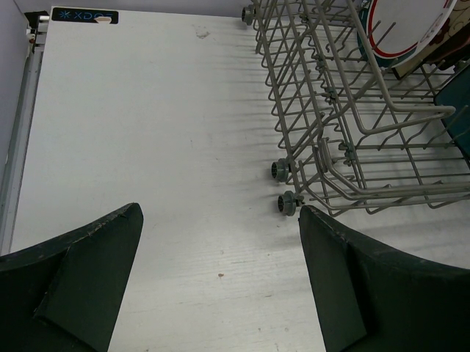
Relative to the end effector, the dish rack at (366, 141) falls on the right.
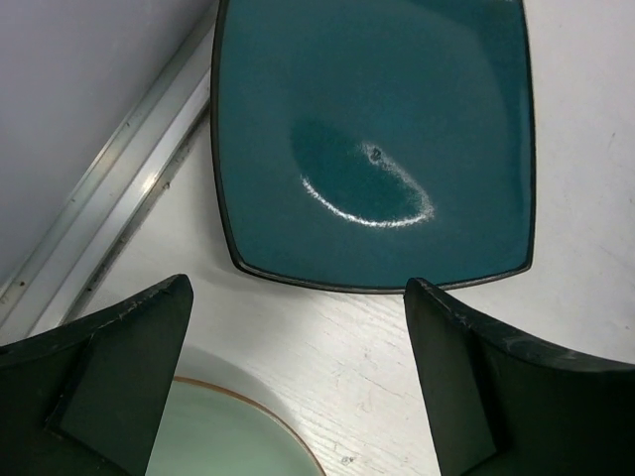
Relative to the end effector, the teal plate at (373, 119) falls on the right.
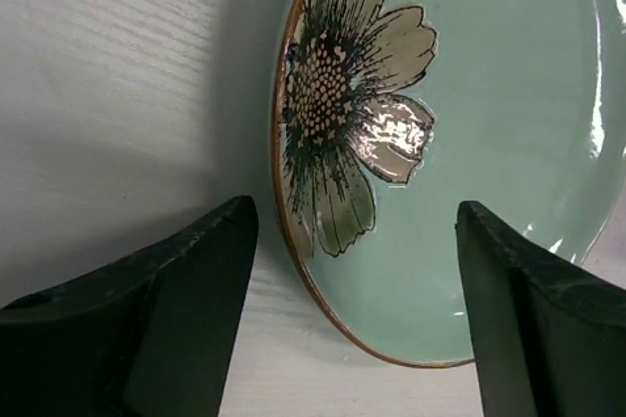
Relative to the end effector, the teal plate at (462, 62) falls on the right.
